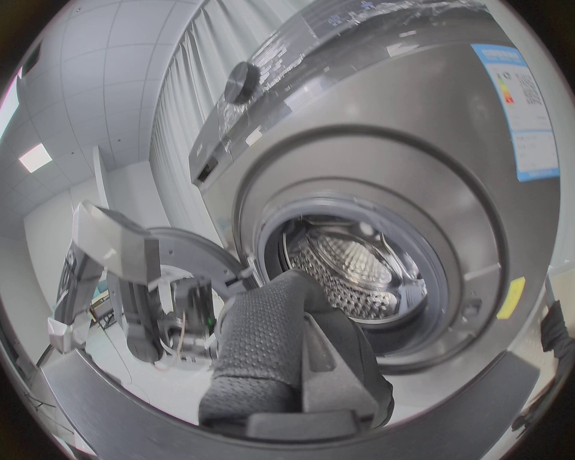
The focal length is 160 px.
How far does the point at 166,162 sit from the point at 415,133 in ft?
9.36

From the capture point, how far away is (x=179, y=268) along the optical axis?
0.972ft

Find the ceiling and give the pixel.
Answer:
(108, 72)

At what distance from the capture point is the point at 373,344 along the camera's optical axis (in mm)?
231

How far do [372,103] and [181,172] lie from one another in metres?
2.17

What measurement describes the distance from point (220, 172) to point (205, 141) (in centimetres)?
7.7

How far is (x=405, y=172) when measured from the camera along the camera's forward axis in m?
0.11

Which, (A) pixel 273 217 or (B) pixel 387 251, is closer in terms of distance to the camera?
(A) pixel 273 217

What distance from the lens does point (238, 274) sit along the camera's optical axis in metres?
0.34

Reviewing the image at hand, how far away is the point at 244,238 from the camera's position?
0.33m

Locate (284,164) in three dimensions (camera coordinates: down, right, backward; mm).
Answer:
(-81, -4, -186)

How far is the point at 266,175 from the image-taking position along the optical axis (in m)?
0.21

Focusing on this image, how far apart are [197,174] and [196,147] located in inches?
2.50

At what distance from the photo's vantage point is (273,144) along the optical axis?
17.3 cm

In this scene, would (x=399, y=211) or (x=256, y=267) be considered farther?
(x=256, y=267)

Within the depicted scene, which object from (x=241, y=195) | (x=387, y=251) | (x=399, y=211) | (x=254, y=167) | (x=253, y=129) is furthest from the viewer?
(x=387, y=251)

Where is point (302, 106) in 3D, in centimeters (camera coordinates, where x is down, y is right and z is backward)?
(-12.3, 1.5, -13.0)

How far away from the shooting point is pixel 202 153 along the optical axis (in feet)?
0.93
